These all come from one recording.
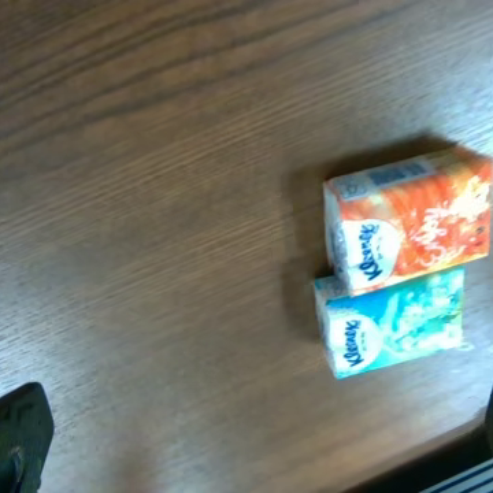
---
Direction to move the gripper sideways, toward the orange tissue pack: right.
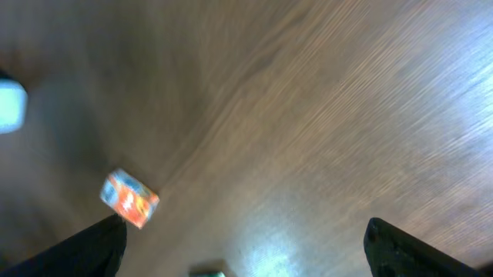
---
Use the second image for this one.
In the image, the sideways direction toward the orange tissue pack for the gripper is left.
